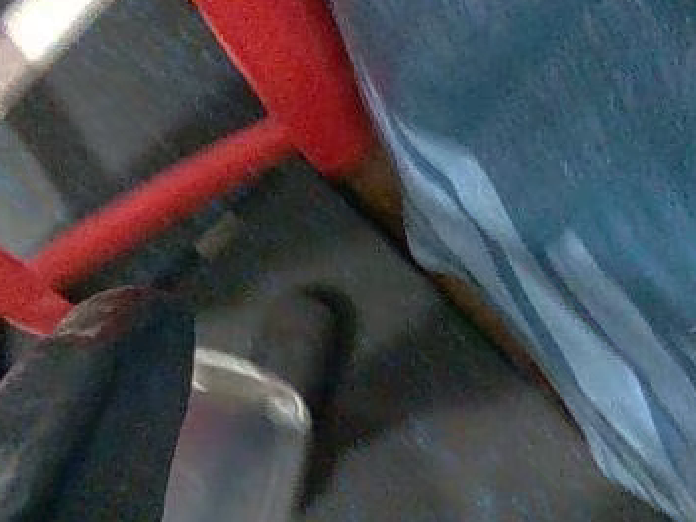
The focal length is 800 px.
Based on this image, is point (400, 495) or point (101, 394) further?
point (400, 495)

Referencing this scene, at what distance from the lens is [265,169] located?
0.648m

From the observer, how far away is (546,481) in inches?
24.60

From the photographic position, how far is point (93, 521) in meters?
0.064

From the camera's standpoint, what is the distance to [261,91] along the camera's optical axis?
512mm

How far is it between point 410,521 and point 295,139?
0.312 m

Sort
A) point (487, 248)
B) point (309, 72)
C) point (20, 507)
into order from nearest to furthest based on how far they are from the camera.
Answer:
point (20, 507) < point (487, 248) < point (309, 72)

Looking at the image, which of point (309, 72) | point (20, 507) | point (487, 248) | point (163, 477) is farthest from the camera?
point (309, 72)

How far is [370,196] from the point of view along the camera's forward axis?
65.1cm

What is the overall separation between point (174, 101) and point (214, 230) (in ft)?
0.358

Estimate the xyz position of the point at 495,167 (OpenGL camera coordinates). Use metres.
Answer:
(0.050, 0.032, -0.273)

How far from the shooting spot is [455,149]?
0.959ft

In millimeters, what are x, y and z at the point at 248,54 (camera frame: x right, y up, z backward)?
(-58, 119, -468)

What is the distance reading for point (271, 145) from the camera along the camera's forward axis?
2.111 feet

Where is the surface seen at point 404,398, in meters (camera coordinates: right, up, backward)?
(0.045, -0.110, -0.636)

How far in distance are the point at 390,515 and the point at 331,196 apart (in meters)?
0.259

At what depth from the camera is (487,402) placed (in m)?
0.629

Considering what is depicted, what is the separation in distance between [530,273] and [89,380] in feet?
0.878

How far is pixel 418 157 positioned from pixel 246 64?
0.598 ft

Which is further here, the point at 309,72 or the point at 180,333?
the point at 309,72

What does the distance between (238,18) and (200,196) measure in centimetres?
23.8

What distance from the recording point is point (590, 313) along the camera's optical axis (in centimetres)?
30.1
